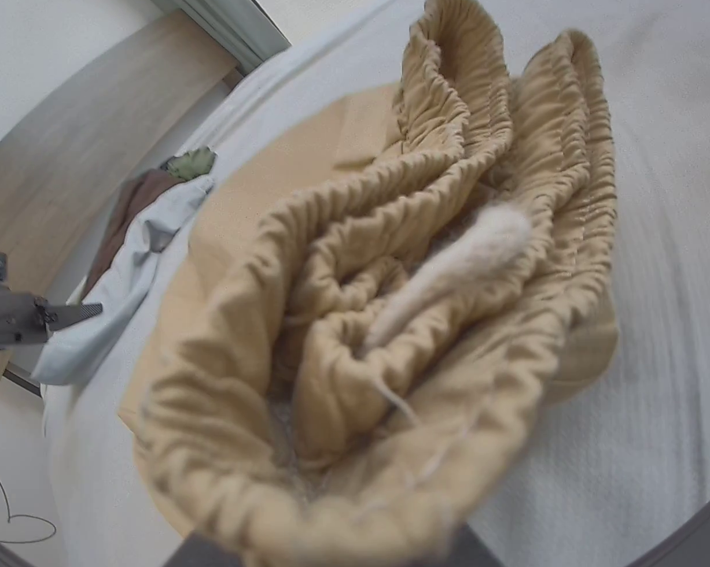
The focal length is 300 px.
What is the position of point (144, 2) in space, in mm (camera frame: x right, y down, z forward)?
(-906, -1203, 758)

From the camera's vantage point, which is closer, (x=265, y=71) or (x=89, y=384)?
(x=89, y=384)

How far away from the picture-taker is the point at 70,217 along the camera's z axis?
63.4cm

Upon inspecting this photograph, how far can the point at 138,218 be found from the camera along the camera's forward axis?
36.9 cm

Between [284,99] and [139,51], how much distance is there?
0.936m

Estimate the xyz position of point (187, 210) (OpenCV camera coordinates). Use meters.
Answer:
(-0.240, -0.100, 0.380)

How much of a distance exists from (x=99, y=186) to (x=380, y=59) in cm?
91.7

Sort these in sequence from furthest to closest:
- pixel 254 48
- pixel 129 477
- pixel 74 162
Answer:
pixel 254 48 → pixel 74 162 → pixel 129 477

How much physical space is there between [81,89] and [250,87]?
1.953 ft

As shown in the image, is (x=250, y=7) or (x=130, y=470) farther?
(x=250, y=7)

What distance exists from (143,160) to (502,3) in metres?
1.095

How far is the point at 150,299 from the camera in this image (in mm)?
316

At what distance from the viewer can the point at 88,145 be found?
26.02 inches

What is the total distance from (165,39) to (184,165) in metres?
0.979

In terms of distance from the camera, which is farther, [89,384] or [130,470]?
[89,384]

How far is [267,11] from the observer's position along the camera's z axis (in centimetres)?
92.9

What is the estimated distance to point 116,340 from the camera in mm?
310

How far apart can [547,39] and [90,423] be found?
1.794 feet

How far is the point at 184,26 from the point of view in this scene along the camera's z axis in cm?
87.1

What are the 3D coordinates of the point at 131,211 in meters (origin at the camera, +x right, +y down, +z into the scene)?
(-0.406, -0.123, 0.447)

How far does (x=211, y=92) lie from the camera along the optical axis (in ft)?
3.461

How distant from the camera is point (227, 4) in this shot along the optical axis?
81.3 cm

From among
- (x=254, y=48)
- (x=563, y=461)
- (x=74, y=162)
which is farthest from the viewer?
(x=254, y=48)
